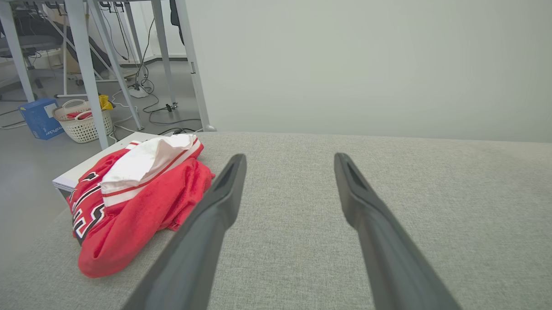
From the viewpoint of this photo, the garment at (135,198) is 238 millimeters away.
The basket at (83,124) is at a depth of 1144 millimeters.
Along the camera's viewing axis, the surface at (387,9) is 486 millimeters out.
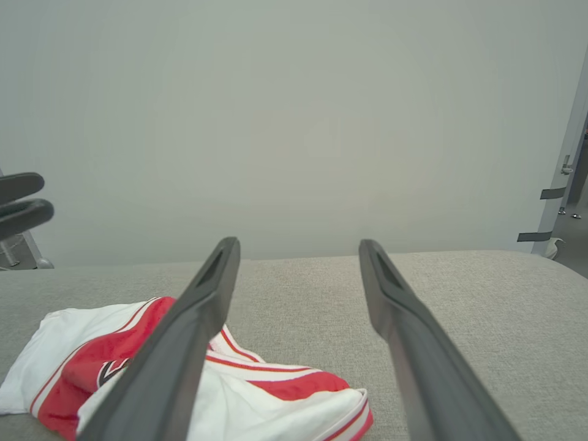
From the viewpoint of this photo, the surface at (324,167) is 575 millimeters away.
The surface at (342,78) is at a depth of 504 millimeters.
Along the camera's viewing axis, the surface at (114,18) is 500 millimeters out.
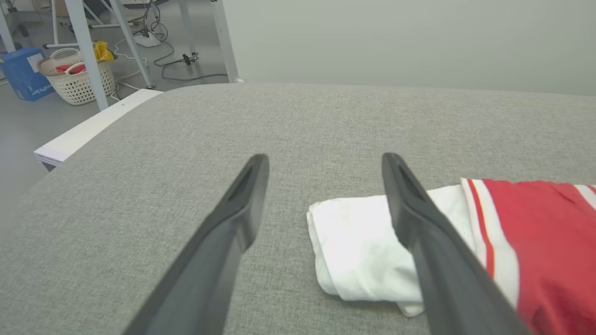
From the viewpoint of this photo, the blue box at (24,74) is 1199 millimeters away.
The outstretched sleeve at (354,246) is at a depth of 175 millimeters.
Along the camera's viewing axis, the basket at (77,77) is 1130 millimeters out.
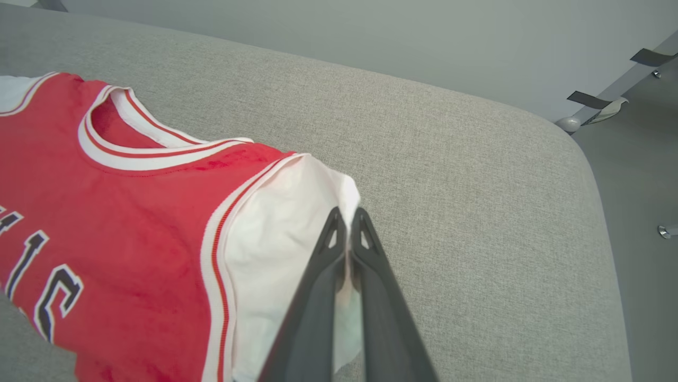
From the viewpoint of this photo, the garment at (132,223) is 181 millimeters away.
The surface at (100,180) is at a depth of 196 millimeters.
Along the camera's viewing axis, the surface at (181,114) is 244 millimeters out.
